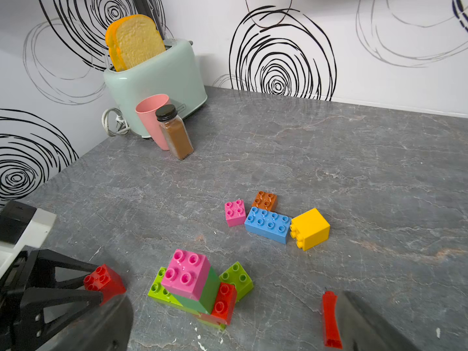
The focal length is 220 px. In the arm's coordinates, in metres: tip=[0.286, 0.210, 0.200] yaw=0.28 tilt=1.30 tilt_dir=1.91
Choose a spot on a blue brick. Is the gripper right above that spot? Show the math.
Blue brick: at (268, 223)
Going straight down, the gripper lands: below the image
Offset right in the image ~ 0.016 m
Offset up in the image ~ 0.157 m
Image right, in the arm's axes = (cos(yaw), sin(yaw)) = (cos(0.28), sin(0.28)) = (0.961, 0.276)
Image up, in the arm's axes = (-sin(yaw), cos(yaw)) = (-0.276, 0.961)
Move = offset right * image right + offset up * image up = 0.016 * (0.961, 0.276) + 0.157 * (-0.276, 0.961) = (-0.028, 0.155) m
Goal = tip + move = (0.286, 0.210) + (-0.028, 0.155) = (0.258, 0.365) m
Length of the move = sqrt((-0.028)**2 + 0.155**2) = 0.158 m
Lined up (within 0.02 m)? 0.158 >= 0.02, so no
